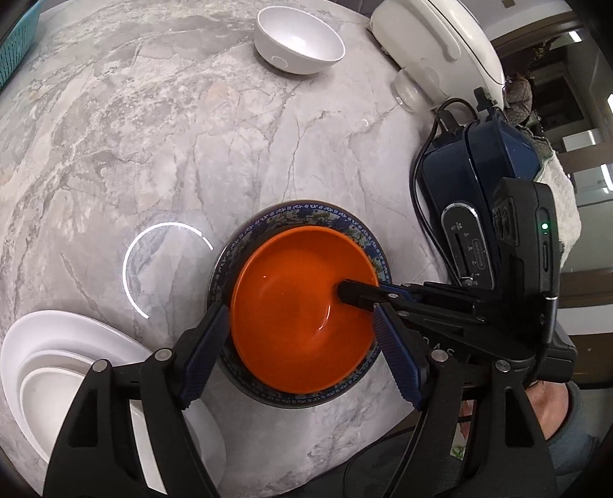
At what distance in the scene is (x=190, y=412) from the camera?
5.26 inches

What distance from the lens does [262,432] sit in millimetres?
177

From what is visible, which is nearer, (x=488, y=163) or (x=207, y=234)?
(x=207, y=234)

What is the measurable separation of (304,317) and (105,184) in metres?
0.195

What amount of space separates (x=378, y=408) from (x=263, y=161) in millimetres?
317

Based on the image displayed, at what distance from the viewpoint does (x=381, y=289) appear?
0.532 ft

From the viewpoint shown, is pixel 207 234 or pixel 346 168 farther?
pixel 346 168

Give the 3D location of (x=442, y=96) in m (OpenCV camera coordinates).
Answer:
(0.246, -0.271, 0.314)

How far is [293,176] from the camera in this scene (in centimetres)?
21.8

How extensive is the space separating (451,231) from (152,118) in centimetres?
37.1

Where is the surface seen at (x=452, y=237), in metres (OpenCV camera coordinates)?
(0.203, -0.015, 0.289)

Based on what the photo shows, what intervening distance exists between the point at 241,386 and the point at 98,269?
13.6 cm

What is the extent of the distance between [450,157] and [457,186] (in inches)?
1.53

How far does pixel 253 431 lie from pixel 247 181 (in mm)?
231

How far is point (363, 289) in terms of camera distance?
0.170 m

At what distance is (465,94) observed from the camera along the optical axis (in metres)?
0.289

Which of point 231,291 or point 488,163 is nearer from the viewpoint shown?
point 231,291

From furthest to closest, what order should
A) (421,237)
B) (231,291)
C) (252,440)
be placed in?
1. (421,237)
2. (252,440)
3. (231,291)

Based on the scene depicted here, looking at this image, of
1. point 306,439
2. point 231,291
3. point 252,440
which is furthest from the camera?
point 306,439

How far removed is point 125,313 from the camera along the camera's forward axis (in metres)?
0.137

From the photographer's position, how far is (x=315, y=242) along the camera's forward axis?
0.171 m

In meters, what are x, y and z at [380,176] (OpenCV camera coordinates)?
(0.092, -0.089, 0.278)

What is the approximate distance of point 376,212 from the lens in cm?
26.7
